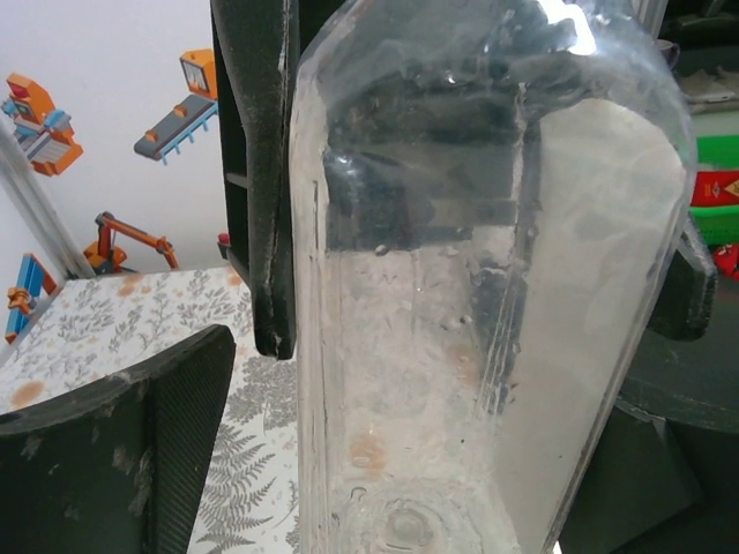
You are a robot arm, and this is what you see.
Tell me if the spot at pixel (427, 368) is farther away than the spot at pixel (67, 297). No.
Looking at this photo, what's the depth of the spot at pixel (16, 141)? Roughly 29.5in.
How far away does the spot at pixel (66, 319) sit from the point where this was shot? Roughly 29.8in.
